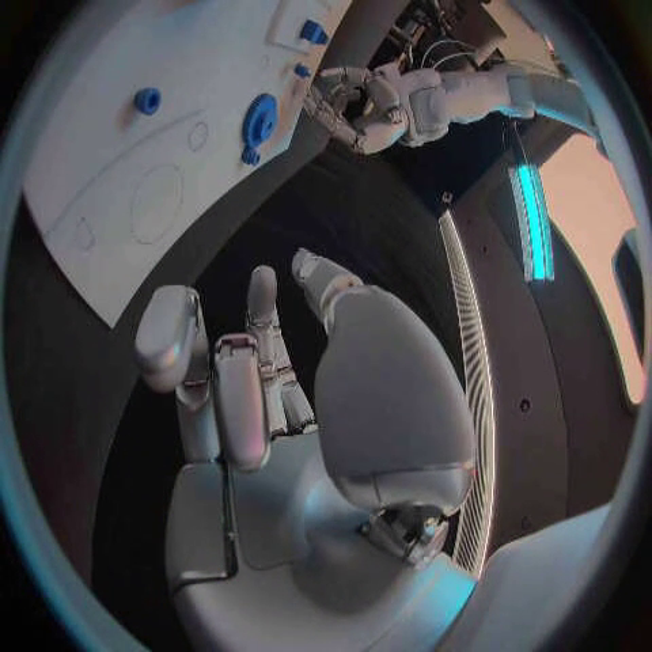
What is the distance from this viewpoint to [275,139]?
0.242 meters

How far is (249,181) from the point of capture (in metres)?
0.269

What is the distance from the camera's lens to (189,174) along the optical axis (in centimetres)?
12.7

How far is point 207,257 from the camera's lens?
0.874ft

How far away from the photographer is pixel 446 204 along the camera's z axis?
2181 mm

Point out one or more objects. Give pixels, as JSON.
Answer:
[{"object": "board", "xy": [122, 165]}]

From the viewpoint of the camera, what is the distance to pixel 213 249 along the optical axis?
277 mm

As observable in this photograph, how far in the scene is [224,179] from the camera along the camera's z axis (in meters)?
0.191

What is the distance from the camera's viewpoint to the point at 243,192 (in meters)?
0.274
